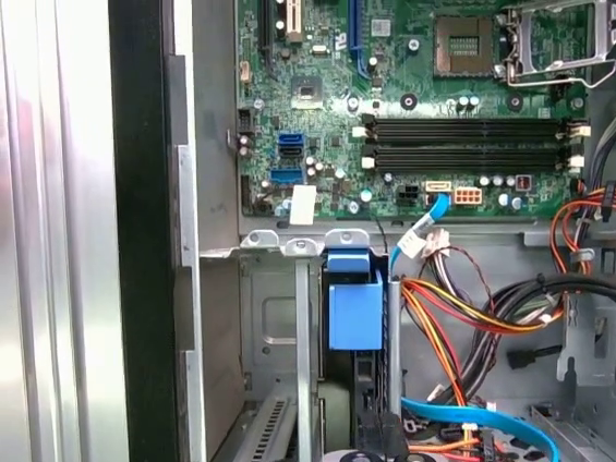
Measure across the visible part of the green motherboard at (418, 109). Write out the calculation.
Real span ≈ 24.7 cm
Endpoints: (238, 109), (584, 109)
Apparent span = 584 - 238 = 346 px
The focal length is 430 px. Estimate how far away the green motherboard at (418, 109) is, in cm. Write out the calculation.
Depth = focal length × real span / apparent span = 430 × 24.7 / 346 = 30.7 cm
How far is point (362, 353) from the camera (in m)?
0.181
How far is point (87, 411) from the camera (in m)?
0.342
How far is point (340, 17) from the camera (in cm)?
30.3
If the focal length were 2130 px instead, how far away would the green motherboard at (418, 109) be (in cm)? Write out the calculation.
Depth = focal length × real span / apparent span = 2130 × 24.7 / 346 = 152.1 cm
